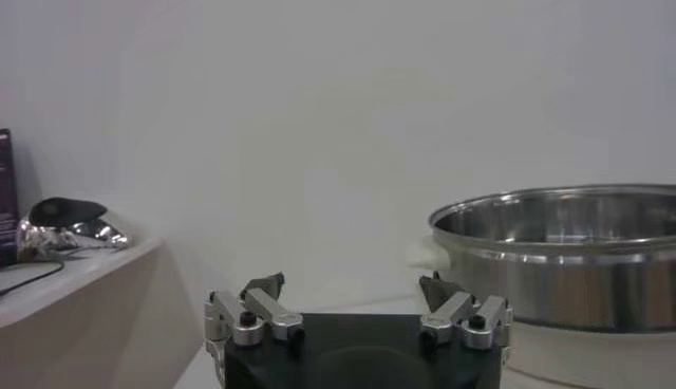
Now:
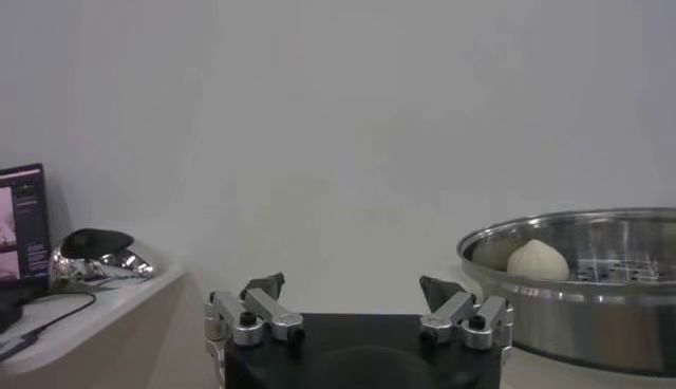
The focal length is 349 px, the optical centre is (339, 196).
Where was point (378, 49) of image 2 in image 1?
[361, 22]
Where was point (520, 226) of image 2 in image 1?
[492, 202]
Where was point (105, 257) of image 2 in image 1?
[76, 226]
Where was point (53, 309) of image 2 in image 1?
[18, 275]
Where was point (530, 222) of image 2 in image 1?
[502, 198]
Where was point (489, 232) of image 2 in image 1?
[462, 206]
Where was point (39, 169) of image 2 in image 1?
[6, 135]
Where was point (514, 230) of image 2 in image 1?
[487, 206]
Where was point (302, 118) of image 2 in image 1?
[283, 91]
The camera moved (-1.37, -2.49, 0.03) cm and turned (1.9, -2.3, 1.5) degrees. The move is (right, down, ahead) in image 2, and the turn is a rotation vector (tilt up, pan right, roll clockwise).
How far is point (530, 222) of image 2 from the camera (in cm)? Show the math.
In image 1: (502, 198)
Lens distortion: small
Corrected for the turn = (502, 198) rotated by (-1.9, 2.3, -1.5) degrees = (520, 205)
Shift in y = 205 - 222 = -17 px
Pixels from centre = 205 - 196 = 9 px
Depth = (focal length · move down - pixels from centre · move ahead) / shift = (349 · (-2.49) - 9 · 0.03) / (-17) = (-869.01 - 0.27) / (-17) = -869.28 / (-17) = 51.1 cm
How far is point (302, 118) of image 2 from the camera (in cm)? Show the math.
In image 1: (283, 91)
Lens distortion: small
Corrected for the turn = (283, 91) rotated by (-1.9, 2.3, -1.5) degrees = (295, 105)
Shift in y = 105 - 118 = -13 px
Pixels from centre = 105 - 196 = -91 px
Depth = (focal length · move down - pixels from centre · move ahead) / shift = (349 · (-2.49) - (-91) · 0.03) / (-13) = (-869.01 - (-2.73)) / (-13) = -866.28 / (-13) = 66.6 cm
